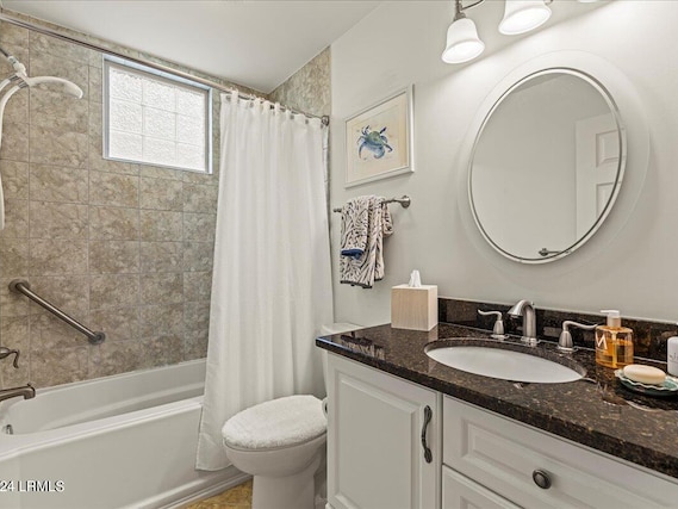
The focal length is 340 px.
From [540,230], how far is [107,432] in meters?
1.89

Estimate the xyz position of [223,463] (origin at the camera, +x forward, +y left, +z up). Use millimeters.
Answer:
(1701, 573, -1039)

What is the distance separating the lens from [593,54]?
100 centimetres

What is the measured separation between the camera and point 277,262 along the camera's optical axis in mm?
1909

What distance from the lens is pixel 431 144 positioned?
58.4 inches

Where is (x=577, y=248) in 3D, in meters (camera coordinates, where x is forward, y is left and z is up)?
(1.02, -0.74, 0.02)

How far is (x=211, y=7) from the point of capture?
5.94 feet

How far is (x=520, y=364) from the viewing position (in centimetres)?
103

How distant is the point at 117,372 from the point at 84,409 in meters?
0.24

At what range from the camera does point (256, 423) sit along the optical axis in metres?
1.49

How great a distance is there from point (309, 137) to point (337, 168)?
0.25 m

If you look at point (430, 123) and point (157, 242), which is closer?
point (430, 123)

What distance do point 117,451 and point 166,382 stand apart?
87 centimetres

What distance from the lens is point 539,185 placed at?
1.12m

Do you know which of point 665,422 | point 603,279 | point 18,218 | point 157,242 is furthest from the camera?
point 157,242

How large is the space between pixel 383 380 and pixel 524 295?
60cm

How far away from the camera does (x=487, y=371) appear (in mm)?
1081

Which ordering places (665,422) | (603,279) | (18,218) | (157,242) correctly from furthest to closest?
(157,242) → (18,218) → (603,279) → (665,422)

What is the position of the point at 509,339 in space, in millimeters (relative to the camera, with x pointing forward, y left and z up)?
(1120, -578, -287)

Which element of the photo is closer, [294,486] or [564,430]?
[564,430]

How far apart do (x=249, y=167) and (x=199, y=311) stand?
125cm

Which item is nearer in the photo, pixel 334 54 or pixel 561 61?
pixel 561 61

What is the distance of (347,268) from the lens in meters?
1.78
